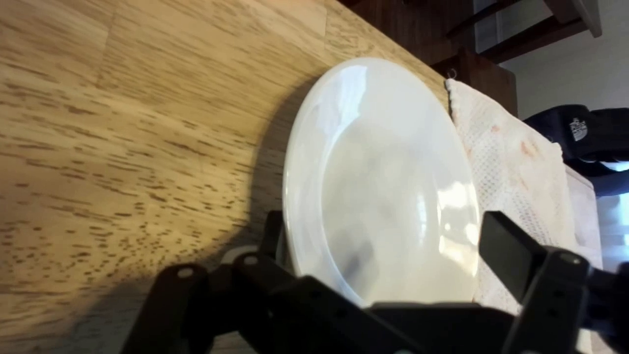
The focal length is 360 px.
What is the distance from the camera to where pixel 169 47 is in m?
0.143

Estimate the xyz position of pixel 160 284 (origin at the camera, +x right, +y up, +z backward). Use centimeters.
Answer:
(-4.4, -3.0, -10.2)

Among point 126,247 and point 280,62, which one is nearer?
point 126,247

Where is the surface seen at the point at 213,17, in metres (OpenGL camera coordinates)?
(-0.045, 0.070, -0.157)

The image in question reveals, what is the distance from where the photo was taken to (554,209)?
38.7cm

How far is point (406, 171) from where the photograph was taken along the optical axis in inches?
8.66

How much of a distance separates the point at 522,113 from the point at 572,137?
113.9 cm

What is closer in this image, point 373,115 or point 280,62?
point 280,62

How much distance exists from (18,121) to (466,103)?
0.284 metres

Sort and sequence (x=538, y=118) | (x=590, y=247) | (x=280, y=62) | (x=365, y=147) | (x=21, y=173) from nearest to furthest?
(x=21, y=173) → (x=280, y=62) → (x=365, y=147) → (x=590, y=247) → (x=538, y=118)

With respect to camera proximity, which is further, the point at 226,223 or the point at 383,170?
the point at 383,170

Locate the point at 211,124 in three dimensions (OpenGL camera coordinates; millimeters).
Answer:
(-44, 23, -149)

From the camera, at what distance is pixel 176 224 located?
13.4cm

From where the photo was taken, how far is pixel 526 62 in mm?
2075

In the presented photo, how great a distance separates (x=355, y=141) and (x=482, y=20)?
2455 millimetres

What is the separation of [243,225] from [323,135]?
0.058 metres

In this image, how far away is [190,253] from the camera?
0.445 feet

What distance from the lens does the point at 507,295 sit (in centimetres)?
28.6

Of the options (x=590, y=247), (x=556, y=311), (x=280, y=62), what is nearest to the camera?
(x=556, y=311)

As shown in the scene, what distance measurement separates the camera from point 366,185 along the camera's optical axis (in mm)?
198

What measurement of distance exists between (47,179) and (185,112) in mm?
52

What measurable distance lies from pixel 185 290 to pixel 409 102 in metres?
0.172

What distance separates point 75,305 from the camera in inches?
4.38
